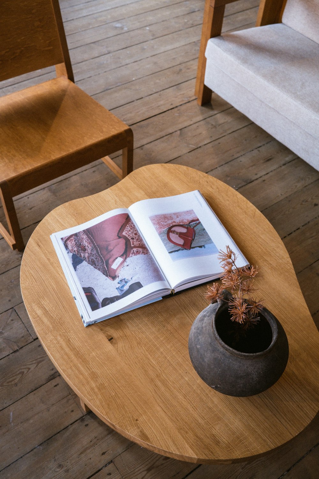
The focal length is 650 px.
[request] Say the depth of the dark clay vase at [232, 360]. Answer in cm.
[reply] About 127 centimeters from the camera.
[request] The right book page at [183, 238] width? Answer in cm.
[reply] I'd say 19 centimeters.
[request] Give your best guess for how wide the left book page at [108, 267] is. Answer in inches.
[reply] Somewhere near 8 inches.
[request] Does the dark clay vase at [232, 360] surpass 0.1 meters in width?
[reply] Yes.
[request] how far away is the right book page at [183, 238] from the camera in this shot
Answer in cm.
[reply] About 161 centimeters from the camera.
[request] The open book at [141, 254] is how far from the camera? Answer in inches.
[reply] Depth: 62 inches.
